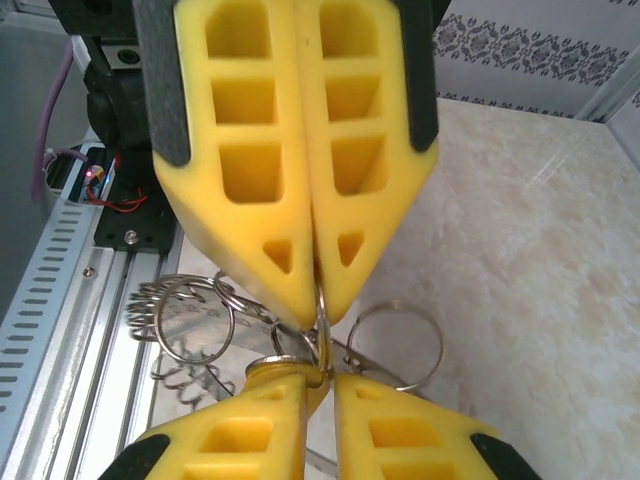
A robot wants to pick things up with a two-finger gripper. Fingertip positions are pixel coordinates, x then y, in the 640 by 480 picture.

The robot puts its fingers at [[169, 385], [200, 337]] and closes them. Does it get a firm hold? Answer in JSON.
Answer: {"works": true}

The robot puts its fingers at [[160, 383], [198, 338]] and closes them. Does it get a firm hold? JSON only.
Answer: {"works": true}

